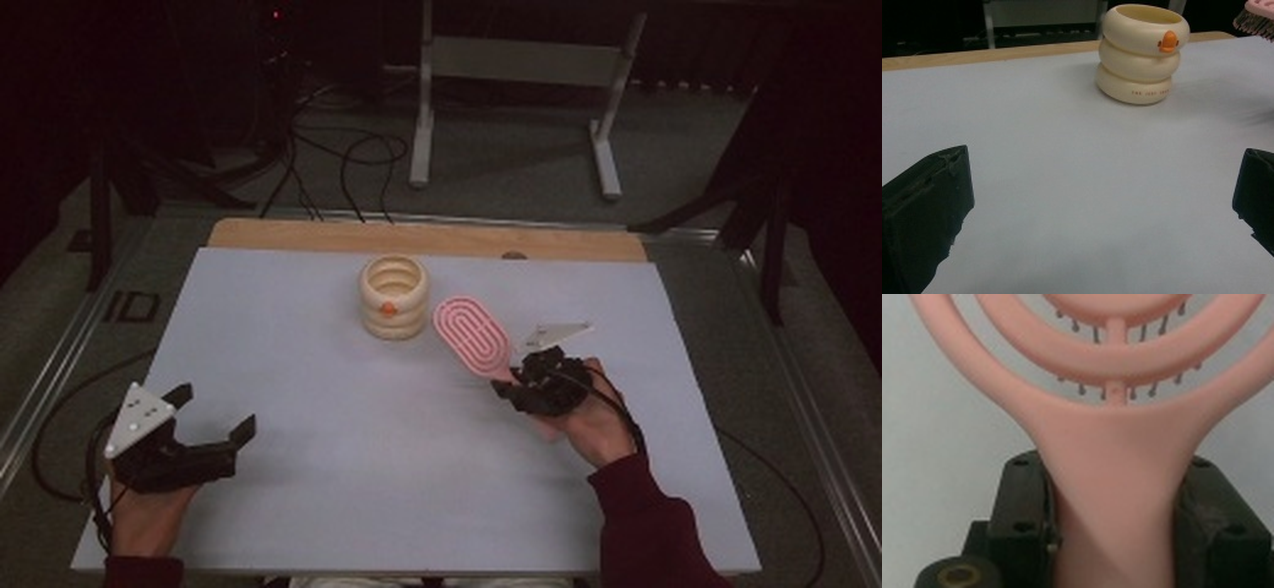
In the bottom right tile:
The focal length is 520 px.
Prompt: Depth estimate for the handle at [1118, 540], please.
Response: The handle at [1118, 540] sits about 7.3 cm away.

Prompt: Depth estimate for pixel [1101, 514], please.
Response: Pixel [1101, 514] sits about 7.3 cm away.

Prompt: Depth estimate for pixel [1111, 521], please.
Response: Pixel [1111, 521] sits about 7.3 cm away.

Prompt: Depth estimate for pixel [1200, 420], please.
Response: Pixel [1200, 420] sits about 7.3 cm away.

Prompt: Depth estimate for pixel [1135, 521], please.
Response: Pixel [1135, 521] sits about 7.3 cm away.

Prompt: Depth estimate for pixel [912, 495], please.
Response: Pixel [912, 495] sits about 17.4 cm away.

